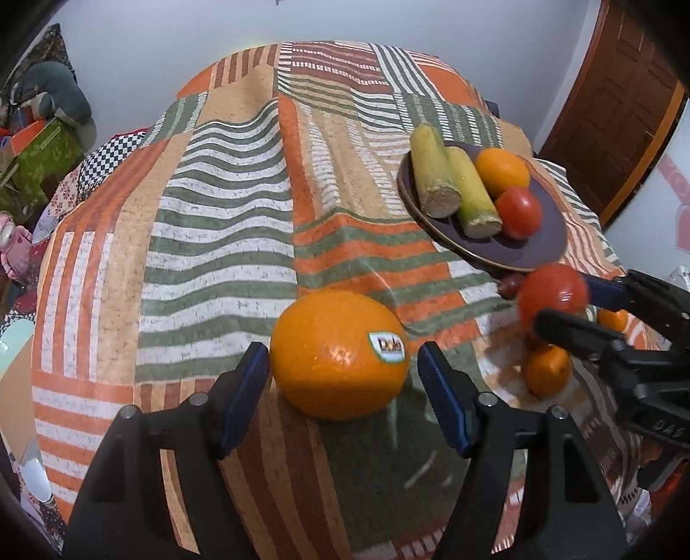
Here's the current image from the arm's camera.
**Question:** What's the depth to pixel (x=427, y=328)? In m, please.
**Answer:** Approx. 0.156 meters.

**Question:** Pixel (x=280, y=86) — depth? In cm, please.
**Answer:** Approx. 25.6 centimeters.

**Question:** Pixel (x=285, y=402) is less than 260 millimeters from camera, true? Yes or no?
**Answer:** Yes.

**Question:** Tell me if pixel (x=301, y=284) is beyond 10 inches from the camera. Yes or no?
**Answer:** No.

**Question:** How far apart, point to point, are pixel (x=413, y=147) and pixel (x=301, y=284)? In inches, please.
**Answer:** Approx. 6.6 inches.

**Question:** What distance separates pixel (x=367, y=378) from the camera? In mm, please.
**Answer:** Approx. 97 millimeters.

